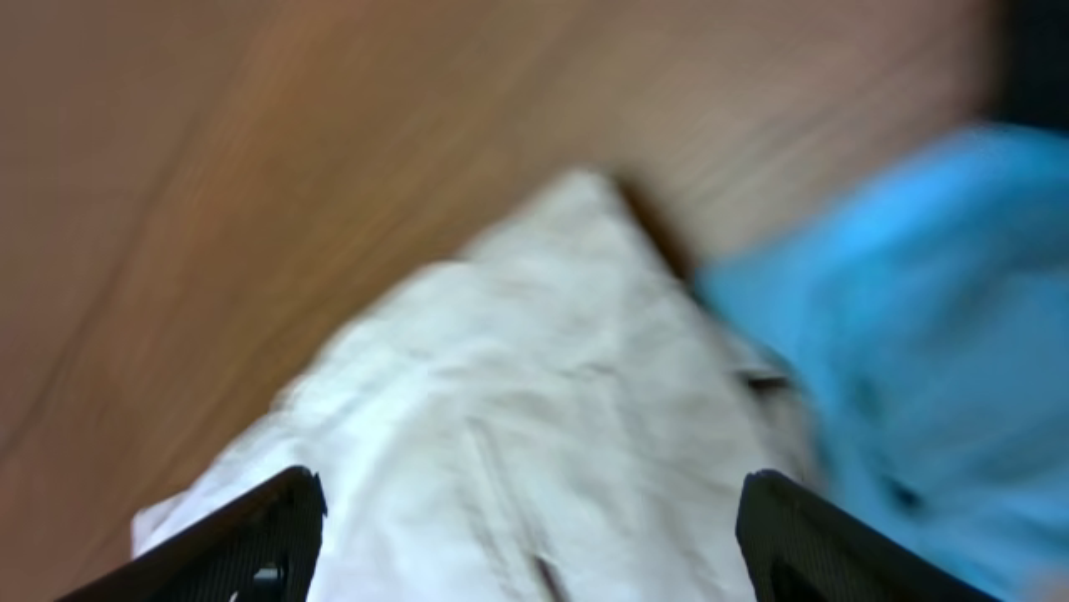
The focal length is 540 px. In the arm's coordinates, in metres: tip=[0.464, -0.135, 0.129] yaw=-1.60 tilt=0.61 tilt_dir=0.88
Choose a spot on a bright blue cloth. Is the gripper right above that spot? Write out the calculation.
Bright blue cloth: pixel (904, 300)
Spot straight below the gripper: (693, 369)
Error right in the image ≈ 0.066 m
Error up in the image ≈ 0.030 m
Image right, in the arm's axes = (cos(yaw), sin(yaw)) = (cos(-1.60), sin(-1.60)) = (-0.029, -1.000)
Image up, in the arm's axes = (-sin(yaw), cos(yaw)) = (1.000, -0.029)
Move = error right × image right + error up × image up = 0.066 × (-0.029, -1.000) + 0.030 × (1.000, -0.029) = (0.028, -0.067) m
Target = tip + move = (0.464, -0.135) + (0.028, -0.067) = (0.492, -0.202) m
Distance to move = √(0.028² + (-0.067)²) = 0.073 m
Lined up (within 0.02 m)? 0.073 ≥ 0.02, so no
